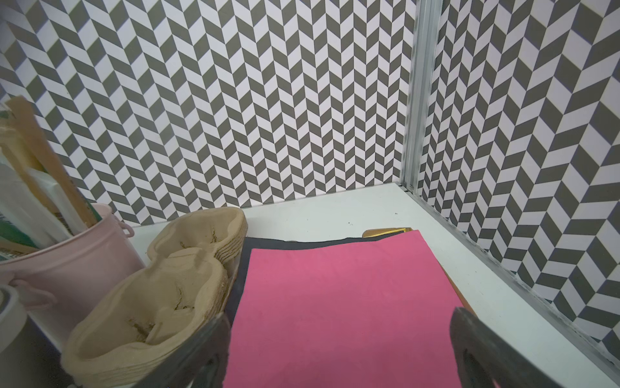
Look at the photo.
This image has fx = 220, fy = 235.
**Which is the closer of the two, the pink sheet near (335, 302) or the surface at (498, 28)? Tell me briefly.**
The pink sheet near (335, 302), by the look of it.

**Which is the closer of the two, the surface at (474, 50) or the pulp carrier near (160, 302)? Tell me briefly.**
The pulp carrier near (160, 302), by the look of it.

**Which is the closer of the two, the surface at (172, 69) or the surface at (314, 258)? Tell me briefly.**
The surface at (314, 258), by the look of it.

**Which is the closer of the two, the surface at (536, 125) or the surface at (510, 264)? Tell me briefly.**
The surface at (536, 125), by the look of it.

